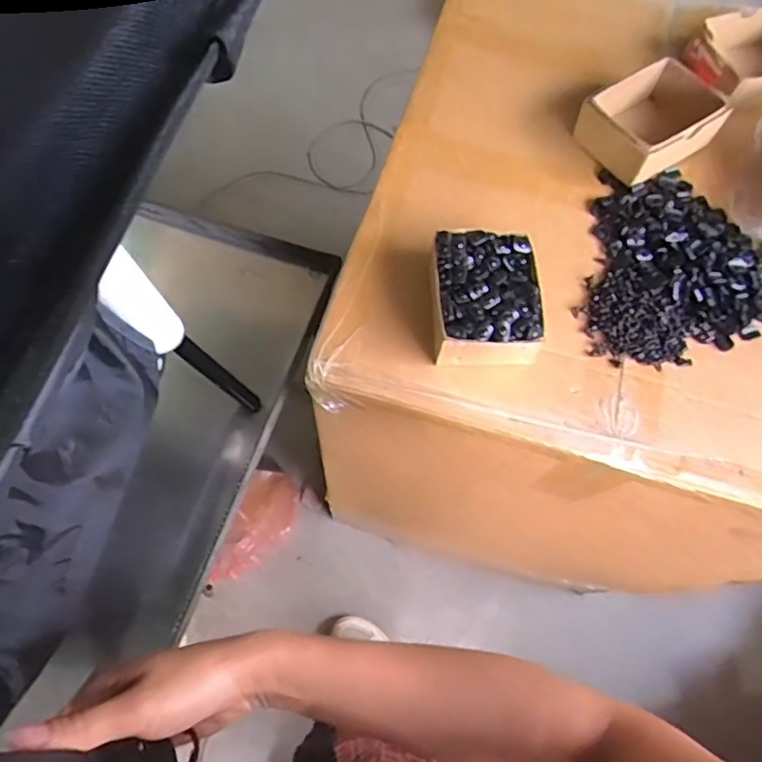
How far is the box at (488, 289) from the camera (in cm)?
57.4
